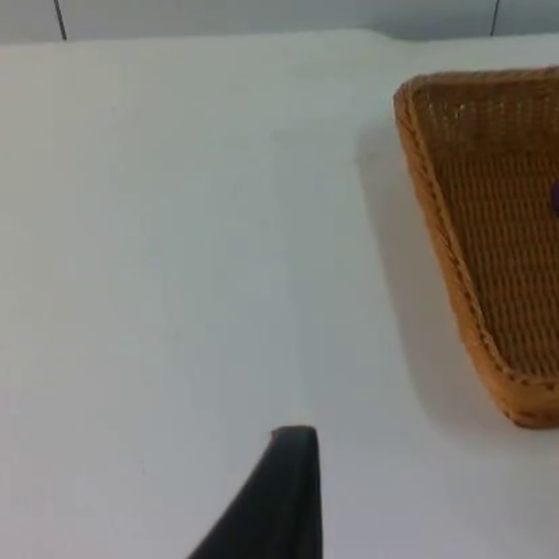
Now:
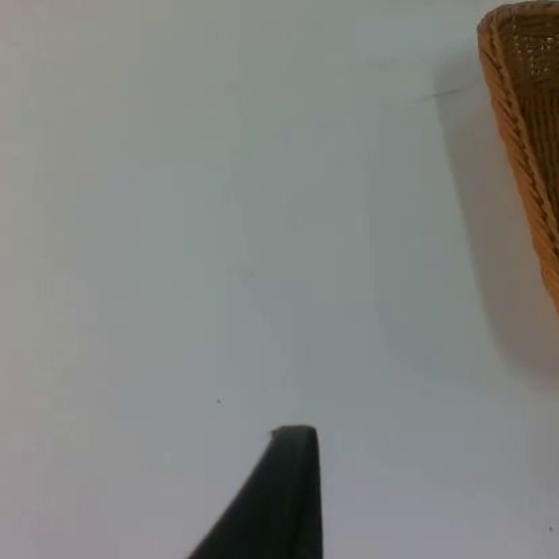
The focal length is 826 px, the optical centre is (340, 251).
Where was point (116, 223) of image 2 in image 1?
[39, 294]
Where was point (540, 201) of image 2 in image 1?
[456, 262]
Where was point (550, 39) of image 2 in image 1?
[463, 107]
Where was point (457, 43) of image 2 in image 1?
[377, 110]
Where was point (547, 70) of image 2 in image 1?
[462, 135]
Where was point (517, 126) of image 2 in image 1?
[433, 190]
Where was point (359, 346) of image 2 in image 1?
[286, 409]
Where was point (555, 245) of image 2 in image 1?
[471, 303]
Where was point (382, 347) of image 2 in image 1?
[308, 409]
